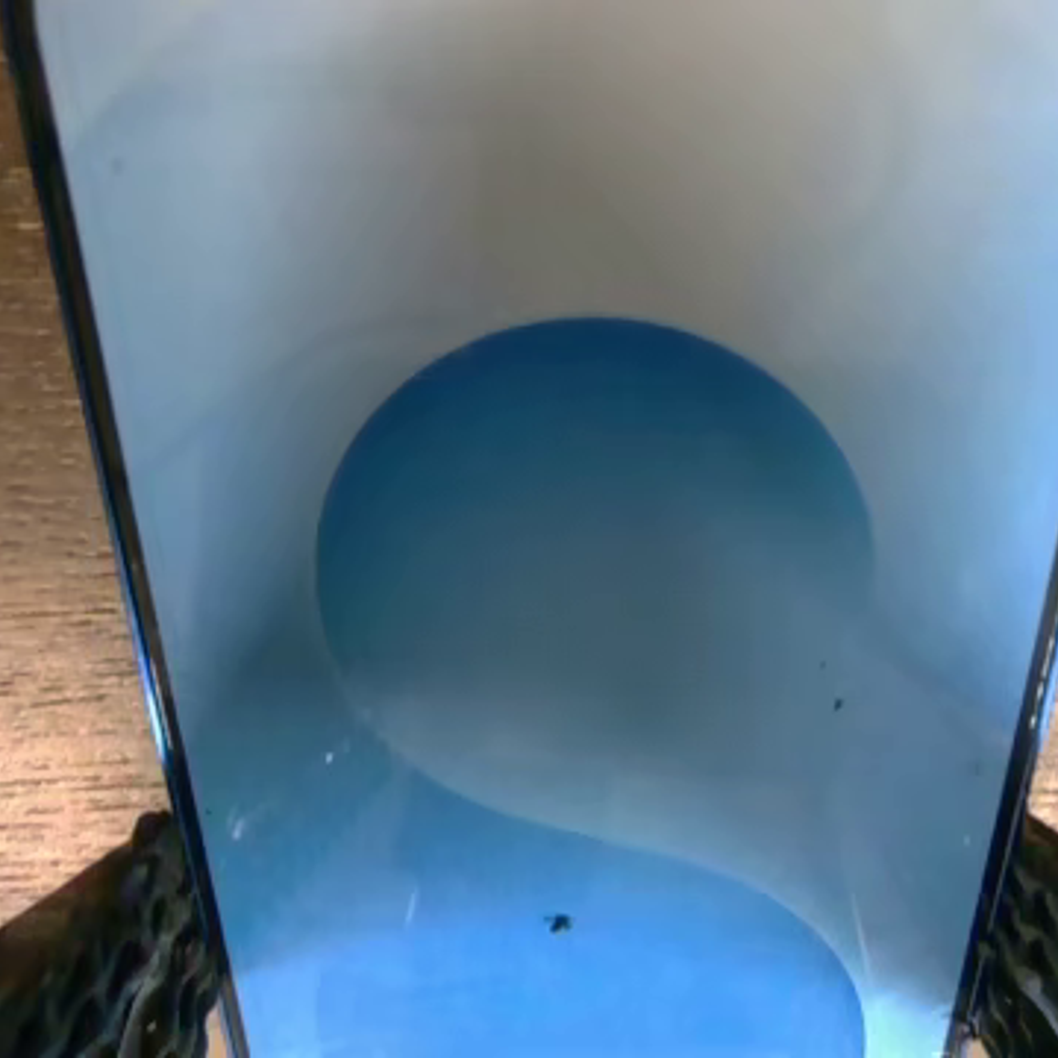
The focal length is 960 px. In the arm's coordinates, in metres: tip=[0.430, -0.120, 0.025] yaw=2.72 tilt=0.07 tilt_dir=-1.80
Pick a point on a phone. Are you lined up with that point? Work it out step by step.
Phone: pixel (606, 307)
Going straight down, the gripper lands at: (594, 868)
Gap right in the picture ~ 0.000 m
Gap up in the picture ~ 0.056 m
Picture right, in the arm's axes = (cos(yaw), sin(yaw)) = (cos(2.72), sin(2.72)) = (-0.912, 0.409)
Picture up, in the arm's axes = (-sin(yaw), cos(yaw)) = (-0.409, -0.912)
Move = gap right * picture right + gap up * picture up = 0.000 * (-0.912, 0.409) + 0.056 * (-0.409, -0.912) = (-0.023, -0.051) m
New position = tip + move = (0.430, -0.120) + (-0.023, -0.051) = (0.407, -0.171) m
Distance to move = sqrt((-0.023)**2 + (-0.051)**2) = 0.056 m
Lined up (within 0.02 m)? 0.056 >= 0.02, so no
